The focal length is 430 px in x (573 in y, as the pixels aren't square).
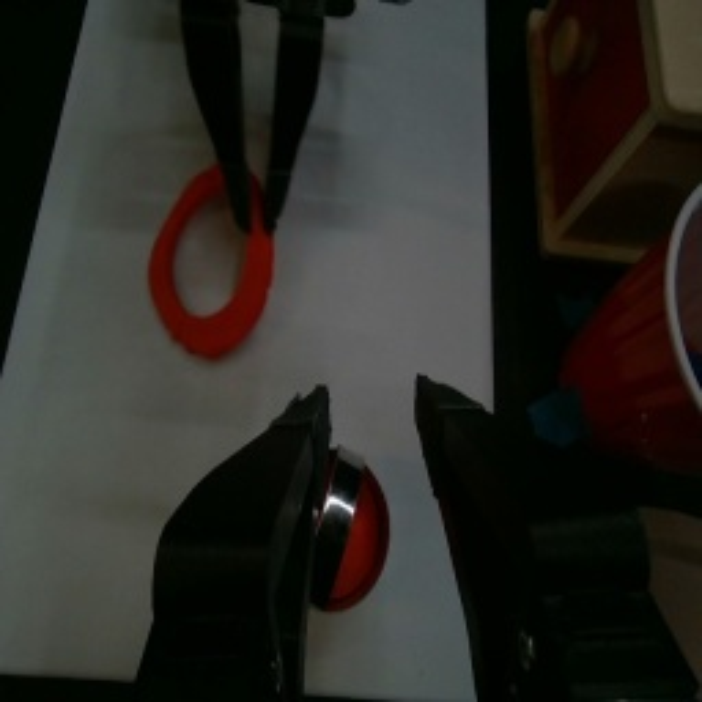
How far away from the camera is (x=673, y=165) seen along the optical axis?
21.1 centimetres

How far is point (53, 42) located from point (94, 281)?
0.131 meters

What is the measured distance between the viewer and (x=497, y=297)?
0.876ft

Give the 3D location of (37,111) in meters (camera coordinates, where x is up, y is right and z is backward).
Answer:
(0.112, -0.195, -0.265)

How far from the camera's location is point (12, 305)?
23.9cm

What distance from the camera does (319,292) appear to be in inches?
10.11

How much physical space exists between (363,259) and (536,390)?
12.0cm

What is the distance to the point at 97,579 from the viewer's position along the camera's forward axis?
0.703ft

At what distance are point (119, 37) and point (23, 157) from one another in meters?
0.084

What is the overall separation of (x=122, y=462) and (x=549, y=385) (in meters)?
0.246

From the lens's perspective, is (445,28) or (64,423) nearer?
(64,423)

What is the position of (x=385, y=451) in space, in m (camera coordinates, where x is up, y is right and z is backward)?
(-0.042, 0.019, -0.242)

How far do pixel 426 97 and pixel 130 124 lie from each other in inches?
7.61

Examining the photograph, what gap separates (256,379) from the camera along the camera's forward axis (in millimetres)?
242

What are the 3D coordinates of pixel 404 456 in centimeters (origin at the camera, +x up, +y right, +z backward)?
(-4.5, 3.0, -24.2)

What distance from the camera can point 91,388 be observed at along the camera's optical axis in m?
0.233

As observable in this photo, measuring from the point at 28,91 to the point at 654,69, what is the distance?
35.0cm

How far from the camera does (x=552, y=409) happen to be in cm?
25.0

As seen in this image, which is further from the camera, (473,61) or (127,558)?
(473,61)

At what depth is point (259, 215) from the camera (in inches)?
9.64
